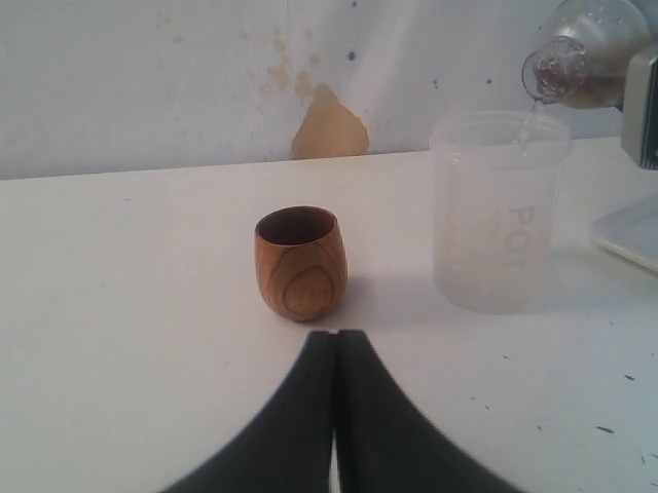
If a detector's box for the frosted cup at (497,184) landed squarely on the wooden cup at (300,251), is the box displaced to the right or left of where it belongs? Left
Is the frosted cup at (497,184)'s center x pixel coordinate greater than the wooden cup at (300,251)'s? Yes
